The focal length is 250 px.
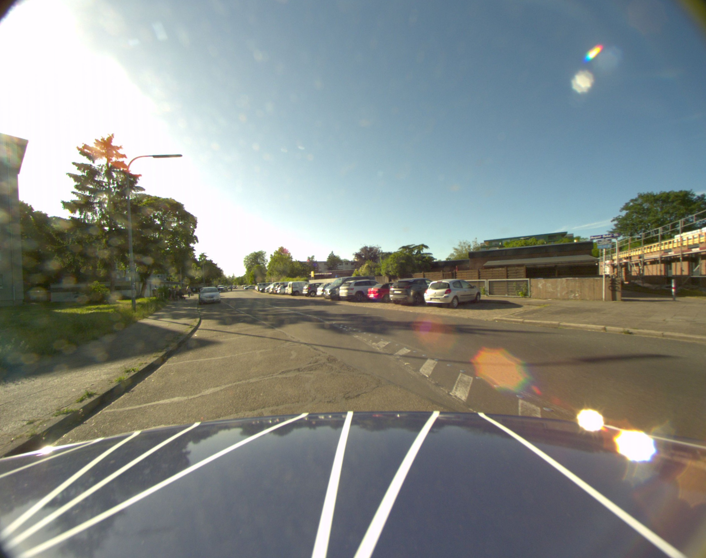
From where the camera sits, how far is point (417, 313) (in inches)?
496

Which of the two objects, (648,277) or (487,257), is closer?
(487,257)

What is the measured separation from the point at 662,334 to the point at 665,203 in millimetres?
72325

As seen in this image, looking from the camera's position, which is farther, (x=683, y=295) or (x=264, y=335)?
(x=683, y=295)

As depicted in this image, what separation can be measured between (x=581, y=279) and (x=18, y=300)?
46.6m

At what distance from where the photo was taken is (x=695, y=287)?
15970 millimetres

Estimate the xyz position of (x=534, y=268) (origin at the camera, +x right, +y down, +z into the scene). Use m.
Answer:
(11.82, -0.67, 16.76)

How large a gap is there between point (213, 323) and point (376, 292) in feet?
33.5

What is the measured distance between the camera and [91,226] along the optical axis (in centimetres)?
2382

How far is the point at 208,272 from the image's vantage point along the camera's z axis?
77.8 metres

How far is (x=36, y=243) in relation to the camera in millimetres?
33375

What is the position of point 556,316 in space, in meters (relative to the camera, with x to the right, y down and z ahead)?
(7.57, 1.41, 9.51)

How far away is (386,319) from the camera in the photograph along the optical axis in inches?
416

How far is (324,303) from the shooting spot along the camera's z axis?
19719 millimetres

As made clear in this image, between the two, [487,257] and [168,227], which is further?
[168,227]

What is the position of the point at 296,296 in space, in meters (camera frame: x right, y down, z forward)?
(-7.01, 2.14, 31.42)

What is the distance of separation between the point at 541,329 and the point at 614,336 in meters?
1.63

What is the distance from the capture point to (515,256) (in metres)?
19.6

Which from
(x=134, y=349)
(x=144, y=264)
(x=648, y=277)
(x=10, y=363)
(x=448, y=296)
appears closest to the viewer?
(x=10, y=363)

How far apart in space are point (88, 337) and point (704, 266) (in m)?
29.6

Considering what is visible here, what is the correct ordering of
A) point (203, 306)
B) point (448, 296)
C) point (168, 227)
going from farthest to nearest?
point (168, 227) > point (203, 306) > point (448, 296)

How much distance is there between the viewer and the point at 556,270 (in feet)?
52.9

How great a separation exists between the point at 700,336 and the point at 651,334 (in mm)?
797
